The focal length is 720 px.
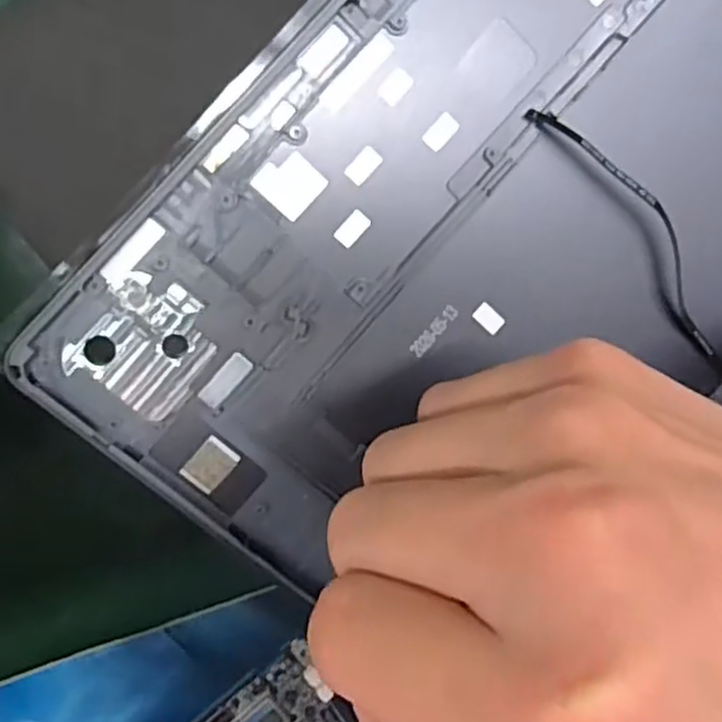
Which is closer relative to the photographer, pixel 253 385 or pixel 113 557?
pixel 253 385

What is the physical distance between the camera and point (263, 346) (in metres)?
0.189

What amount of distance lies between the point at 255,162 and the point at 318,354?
52mm

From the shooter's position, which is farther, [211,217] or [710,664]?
[211,217]

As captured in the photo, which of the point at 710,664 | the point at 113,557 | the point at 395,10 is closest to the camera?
the point at 710,664

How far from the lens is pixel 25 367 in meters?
0.175

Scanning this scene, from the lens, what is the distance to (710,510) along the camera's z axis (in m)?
0.115

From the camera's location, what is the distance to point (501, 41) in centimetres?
18.2

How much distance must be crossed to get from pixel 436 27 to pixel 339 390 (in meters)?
0.099

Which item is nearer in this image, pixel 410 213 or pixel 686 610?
pixel 686 610

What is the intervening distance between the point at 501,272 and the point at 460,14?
0.069 metres

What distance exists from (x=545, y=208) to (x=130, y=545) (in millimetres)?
158

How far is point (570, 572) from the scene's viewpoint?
0.335ft

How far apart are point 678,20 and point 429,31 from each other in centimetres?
7.2

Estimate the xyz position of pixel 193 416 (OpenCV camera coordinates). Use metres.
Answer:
(-0.043, 0.013, 0.191)

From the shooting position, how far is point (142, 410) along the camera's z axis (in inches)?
7.45

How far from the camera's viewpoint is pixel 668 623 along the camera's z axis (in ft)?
0.329

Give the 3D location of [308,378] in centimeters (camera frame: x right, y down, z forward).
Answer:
(-1.4, 0.3, 19.3)

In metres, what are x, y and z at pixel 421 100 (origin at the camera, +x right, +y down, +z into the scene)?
(0.016, -0.069, 0.182)

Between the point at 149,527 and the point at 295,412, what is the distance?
67mm

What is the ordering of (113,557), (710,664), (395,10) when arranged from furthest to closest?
(113,557) > (395,10) > (710,664)

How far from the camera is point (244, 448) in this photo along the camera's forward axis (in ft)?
0.642

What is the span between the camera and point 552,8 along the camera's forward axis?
182 mm
